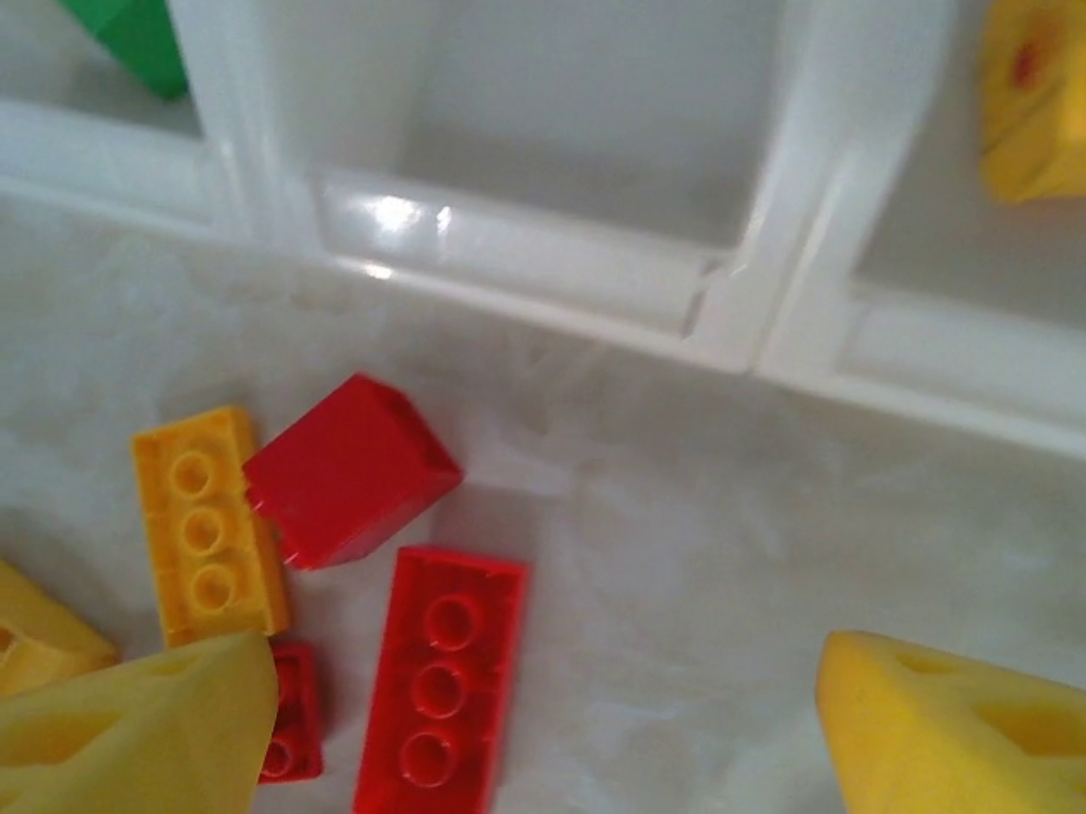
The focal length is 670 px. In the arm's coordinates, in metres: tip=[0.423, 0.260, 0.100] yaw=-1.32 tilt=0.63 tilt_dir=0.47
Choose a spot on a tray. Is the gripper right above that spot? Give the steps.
Tray: pixel (509, 255)
Going straight down, the gripper lands at: (595, 599)
Error right in the picture ~ -0.014 m
Error up in the picture ~ 0.078 m
Picture right, in the arm's axes = (cos(yaw), sin(yaw)) = (cos(-1.32), sin(-1.32)) = (0.248, -0.969)
Picture up, in the arm's axes = (-sin(yaw), cos(yaw)) = (0.969, 0.248)
Move = error right * picture right + error up * picture up = -0.014 * (0.248, -0.969) + 0.078 * (0.969, 0.248) = (0.072, 0.033) m
Target = tip + move = (0.423, 0.260) + (0.072, 0.033) = (0.495, 0.293) m
Length of the move = sqrt(0.072**2 + 0.033**2) = 0.079 m
Lined up (within 0.02 m)? 0.079 >= 0.02, so no
